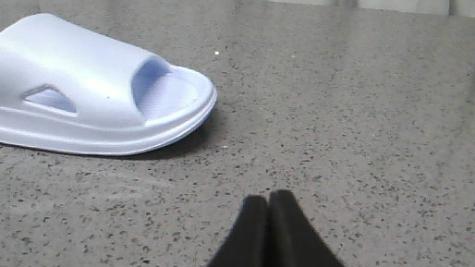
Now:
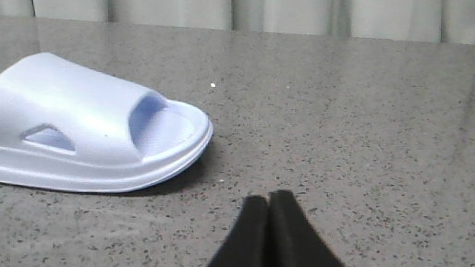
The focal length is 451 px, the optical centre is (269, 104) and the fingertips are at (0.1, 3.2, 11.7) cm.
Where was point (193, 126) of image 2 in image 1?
[196, 92]
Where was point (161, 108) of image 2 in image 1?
[164, 73]
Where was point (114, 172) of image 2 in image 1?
[116, 135]
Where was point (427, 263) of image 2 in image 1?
[432, 232]
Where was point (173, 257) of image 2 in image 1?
[175, 220]
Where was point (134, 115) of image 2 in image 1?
[137, 79]
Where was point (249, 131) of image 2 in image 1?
[254, 99]
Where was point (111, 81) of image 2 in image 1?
[113, 45]
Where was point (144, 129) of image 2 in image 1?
[147, 94]
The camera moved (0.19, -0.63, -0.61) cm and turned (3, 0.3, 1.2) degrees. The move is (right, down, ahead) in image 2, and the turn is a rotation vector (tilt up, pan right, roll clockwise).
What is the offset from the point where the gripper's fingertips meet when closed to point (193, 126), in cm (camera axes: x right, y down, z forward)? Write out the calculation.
Same point in image 1: (196, 92)
Lens distortion: small
With the camera's turn undone = (196, 92) rotated by (-3, -0.3, -1.2) degrees = (194, 117)
Parallax in y = 117 - 126 = -9 px, too small to triangulate
Estimated depth: about 29.8 cm
Right of the camera = (x - centre x) * depth / focal length = (193 - 269) * 29.8 / 451 = -5.0 cm
Down from the camera = (y - centre y) * depth / focal length = (126 - 104) * 29.8 / 451 = 1.5 cm
Offset = (right, down, depth) - fingertips = (-5.0, 1.5, 29.8) - (0.1, 3.2, 11.7) = (-5.1, -1.7, 18.1) cm
If I closed now, would that point be between the fingertips? no
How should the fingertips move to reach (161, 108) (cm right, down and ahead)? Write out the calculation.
Same point in image 1: (164, 73)
Lens distortion: small
With the camera's turn undone = (164, 73) rotated by (-3, -0.3, -1.2) degrees = (161, 99)
Parallax in y = 99 - 108 = -9 px, too small to triangulate
Estimated depth: about 32.8 cm
Right of the camera = (x - centre x) * depth / focal length = (161 - 269) * 32.8 / 451 = -7.9 cm
Down from the camera = (y - centre y) * depth / focal length = (108 - 104) * 32.8 / 451 = 0.3 cm
Offset = (right, down, depth) - fingertips = (-7.9, 0.3, 32.8) - (0.1, 3.2, 11.7) = (-8.0, -2.9, 21.1) cm
If I closed now, would that point be between the fingertips? no
